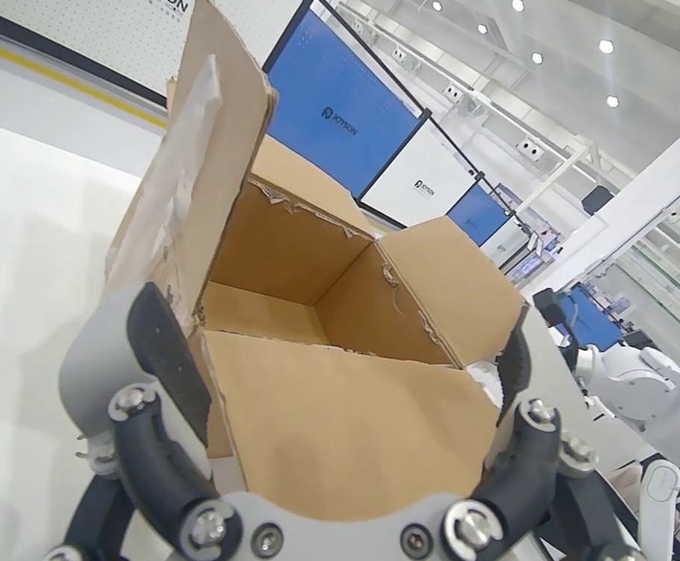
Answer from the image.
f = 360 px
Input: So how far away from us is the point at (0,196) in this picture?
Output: 349 mm
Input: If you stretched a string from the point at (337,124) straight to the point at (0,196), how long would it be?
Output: 2874 mm
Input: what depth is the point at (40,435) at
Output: 235 mm
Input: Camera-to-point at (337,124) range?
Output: 2940 mm
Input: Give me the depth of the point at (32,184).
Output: 389 mm
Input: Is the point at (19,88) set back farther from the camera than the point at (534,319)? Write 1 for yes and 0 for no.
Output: 1
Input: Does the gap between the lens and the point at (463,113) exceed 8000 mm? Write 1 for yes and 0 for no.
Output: 0
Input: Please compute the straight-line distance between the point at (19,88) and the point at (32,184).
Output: 1732 mm
